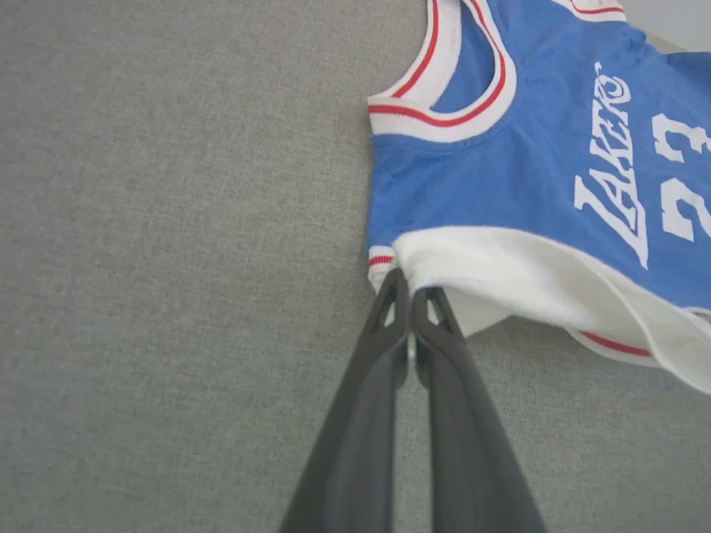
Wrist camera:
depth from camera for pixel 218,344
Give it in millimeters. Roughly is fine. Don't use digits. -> One hundred sixty-six millimetres.
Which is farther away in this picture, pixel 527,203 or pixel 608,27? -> Pixel 608,27.
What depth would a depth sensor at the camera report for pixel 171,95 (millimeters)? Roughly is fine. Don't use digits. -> Two hundred millimetres.
